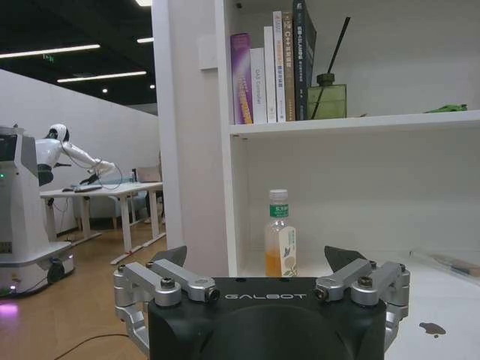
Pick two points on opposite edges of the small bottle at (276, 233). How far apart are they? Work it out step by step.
Physical span ~ 6.6 cm
Edges: (264, 233), (295, 233)
Span in the image = 295 - 264 = 31 px
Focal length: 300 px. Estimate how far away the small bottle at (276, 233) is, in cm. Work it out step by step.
Distance = focal length * physical span / span in the image = 300 * 6.6 / 31 = 63.9 cm
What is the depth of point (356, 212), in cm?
82.3
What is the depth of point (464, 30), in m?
0.736
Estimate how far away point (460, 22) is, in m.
0.735
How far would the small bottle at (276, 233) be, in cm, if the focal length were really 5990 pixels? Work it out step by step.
Distance = focal length * physical span / span in the image = 5990 * 6.6 / 31 = 1275.3 cm
